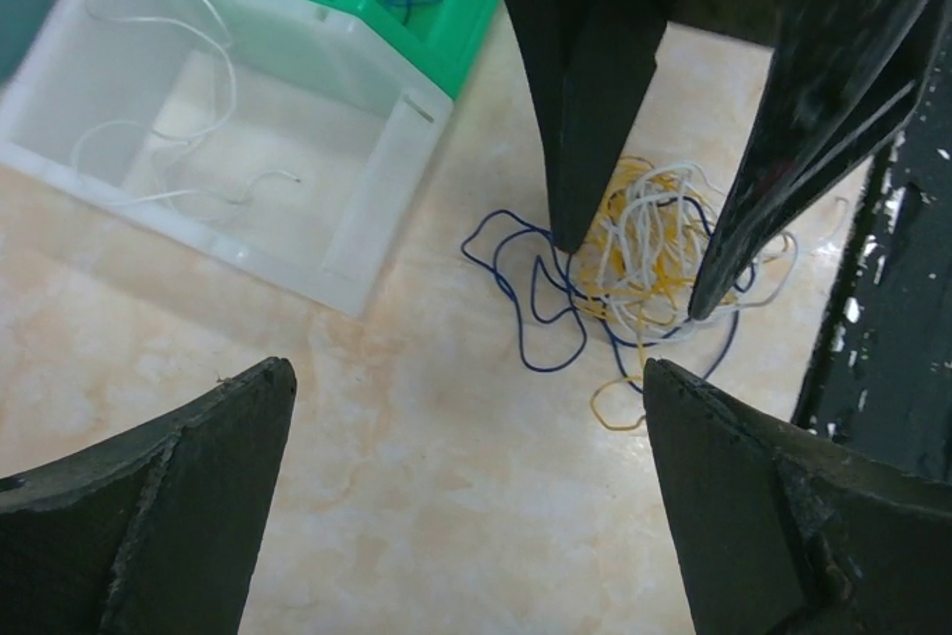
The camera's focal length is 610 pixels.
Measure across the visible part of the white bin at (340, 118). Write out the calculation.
Actual span ~ 18.5 cm
Edges: (42, 31), (411, 193)
Span in the image = sqrt((411 - 42)**2 + (193 - 31)**2) = 403 px
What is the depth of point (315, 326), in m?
0.322
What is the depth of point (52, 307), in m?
0.339
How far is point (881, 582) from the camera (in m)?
0.063
